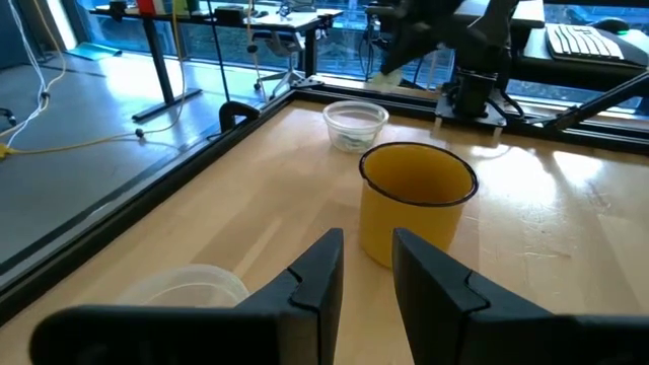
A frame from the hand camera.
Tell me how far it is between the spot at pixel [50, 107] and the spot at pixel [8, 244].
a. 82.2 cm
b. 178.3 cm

b. 178.3 cm

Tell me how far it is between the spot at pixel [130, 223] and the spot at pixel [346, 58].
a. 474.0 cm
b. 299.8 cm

b. 299.8 cm

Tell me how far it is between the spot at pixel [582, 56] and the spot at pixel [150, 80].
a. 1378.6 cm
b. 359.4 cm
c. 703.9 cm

b. 359.4 cm

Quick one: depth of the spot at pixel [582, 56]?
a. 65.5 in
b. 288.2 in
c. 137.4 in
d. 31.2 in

d. 31.2 in

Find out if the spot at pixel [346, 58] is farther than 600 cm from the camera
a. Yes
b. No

b. No

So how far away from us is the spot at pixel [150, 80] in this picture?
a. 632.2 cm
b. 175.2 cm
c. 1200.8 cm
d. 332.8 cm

d. 332.8 cm

